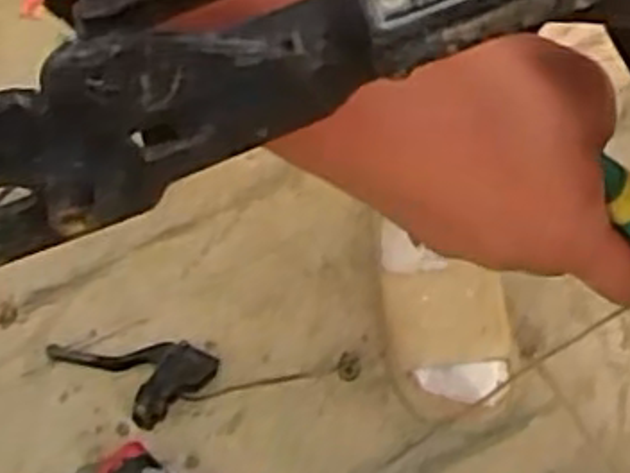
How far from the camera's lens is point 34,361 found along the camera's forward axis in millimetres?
1070

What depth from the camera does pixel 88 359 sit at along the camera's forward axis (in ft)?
3.52

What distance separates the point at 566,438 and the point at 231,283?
35.4 centimetres

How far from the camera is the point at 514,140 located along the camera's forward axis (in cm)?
35.6

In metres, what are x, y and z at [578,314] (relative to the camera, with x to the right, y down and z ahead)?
(0.257, 0.075, 1.058)

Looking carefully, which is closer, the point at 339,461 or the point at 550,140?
the point at 550,140

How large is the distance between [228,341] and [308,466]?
0.469 feet

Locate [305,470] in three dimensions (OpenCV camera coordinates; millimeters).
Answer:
(-9, 216, 1017)

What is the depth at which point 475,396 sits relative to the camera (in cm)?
99.3

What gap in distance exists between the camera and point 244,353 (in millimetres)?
1054

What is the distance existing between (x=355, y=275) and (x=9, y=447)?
359mm

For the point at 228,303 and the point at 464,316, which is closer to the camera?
the point at 464,316

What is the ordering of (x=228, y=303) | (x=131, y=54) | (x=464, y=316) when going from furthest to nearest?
(x=228, y=303) > (x=464, y=316) > (x=131, y=54)

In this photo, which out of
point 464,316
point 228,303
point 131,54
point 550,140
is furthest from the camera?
point 228,303

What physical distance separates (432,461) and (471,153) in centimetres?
70.2

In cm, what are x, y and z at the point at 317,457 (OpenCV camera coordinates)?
(0.2, 20.5, 101.9)

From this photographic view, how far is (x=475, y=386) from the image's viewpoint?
38.92 inches

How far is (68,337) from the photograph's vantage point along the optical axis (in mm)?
1081

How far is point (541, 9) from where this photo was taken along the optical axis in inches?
9.72

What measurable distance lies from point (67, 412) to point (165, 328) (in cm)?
11.9

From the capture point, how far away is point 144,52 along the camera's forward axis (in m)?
0.24

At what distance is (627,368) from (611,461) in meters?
0.09
